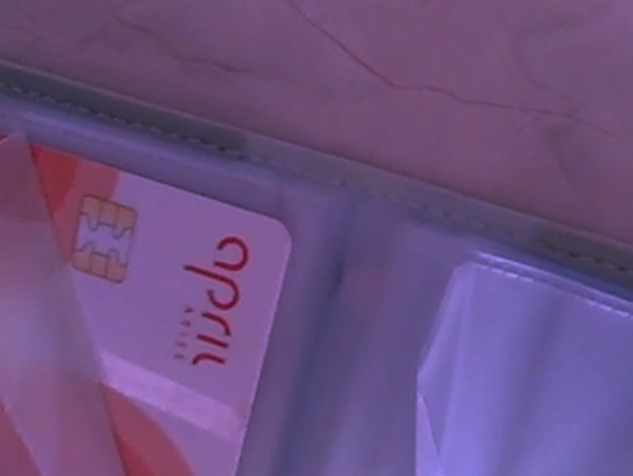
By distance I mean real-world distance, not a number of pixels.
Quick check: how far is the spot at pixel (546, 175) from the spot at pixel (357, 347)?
approx. 37 mm

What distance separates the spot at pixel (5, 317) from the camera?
approx. 129 mm

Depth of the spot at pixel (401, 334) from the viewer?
approx. 119 mm

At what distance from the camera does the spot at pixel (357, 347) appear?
approx. 121 mm

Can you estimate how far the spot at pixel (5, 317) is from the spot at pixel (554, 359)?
approx. 82 mm

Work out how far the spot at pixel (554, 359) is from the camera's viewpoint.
approx. 111 mm

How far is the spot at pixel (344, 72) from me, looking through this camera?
approx. 117 mm

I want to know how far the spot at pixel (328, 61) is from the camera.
approx. 117 mm

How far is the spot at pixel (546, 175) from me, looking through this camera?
approx. 110 mm

